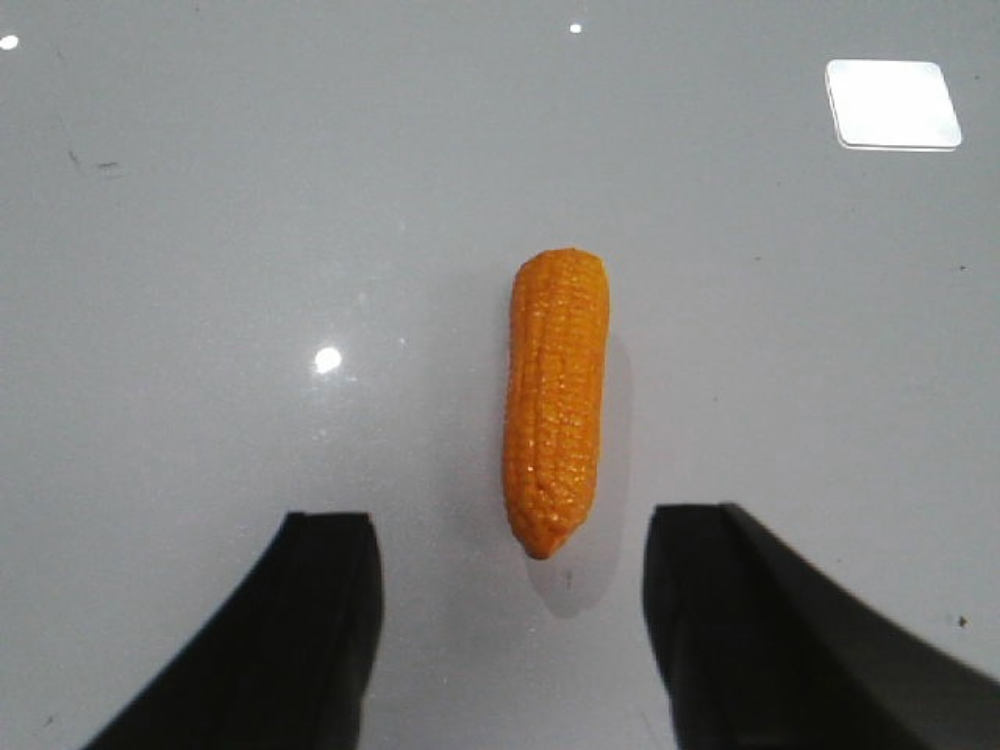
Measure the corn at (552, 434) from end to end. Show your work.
Actual size: about 13.2 cm
Edge pixels: (546, 557), (563, 248)
Size in the image = sqrt((563 - 546)^2 + (557 - 248)^2) = 309 px
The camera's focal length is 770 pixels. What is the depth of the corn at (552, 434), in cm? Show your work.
Distance = focal length * actual size / size in the image = 770 * 13.2 / 309 = 32.9 cm
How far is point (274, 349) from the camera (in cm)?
36.4
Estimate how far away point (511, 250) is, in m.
0.393
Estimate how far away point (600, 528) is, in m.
0.318
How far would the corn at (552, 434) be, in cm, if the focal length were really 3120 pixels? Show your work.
Distance = focal length * actual size / size in the image = 3120 * 13.2 / 309 = 133.3 cm
